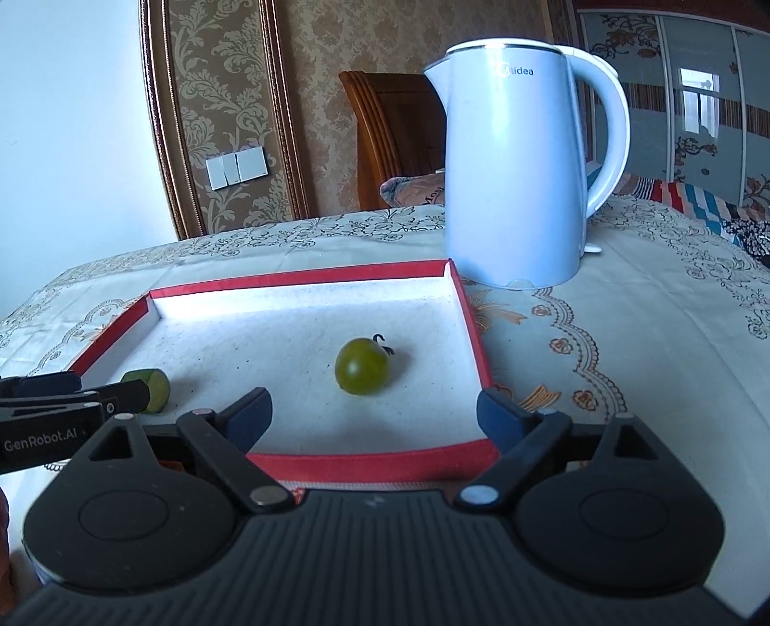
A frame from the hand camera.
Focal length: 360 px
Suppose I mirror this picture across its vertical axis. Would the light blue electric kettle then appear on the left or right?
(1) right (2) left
(2) left
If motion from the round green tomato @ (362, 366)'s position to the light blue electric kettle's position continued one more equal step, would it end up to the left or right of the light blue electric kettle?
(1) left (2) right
(2) right
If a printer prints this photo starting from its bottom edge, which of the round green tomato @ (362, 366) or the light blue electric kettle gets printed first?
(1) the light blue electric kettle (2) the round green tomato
(2) the round green tomato
